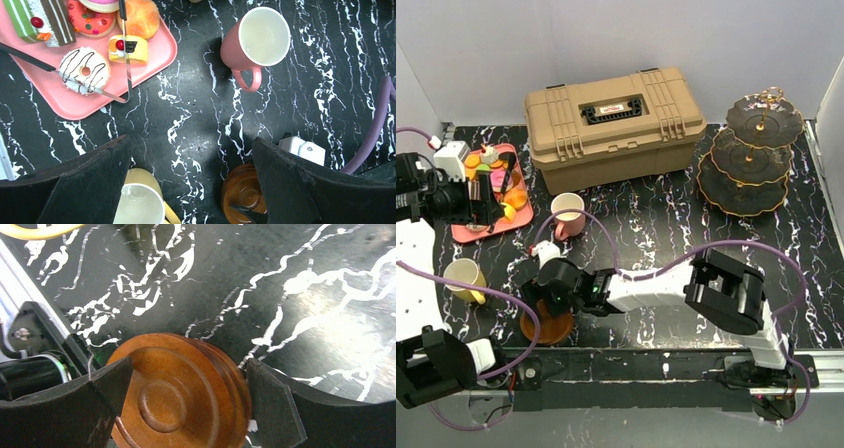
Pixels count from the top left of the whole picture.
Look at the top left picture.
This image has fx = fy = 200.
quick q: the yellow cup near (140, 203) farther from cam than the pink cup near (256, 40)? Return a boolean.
False
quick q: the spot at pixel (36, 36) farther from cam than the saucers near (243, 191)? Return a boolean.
False
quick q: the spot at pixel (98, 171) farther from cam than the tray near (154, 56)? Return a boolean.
False
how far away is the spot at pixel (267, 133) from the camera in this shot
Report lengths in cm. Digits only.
40.4
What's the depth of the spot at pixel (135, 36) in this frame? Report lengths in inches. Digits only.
11.5
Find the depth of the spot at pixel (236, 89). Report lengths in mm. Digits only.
385
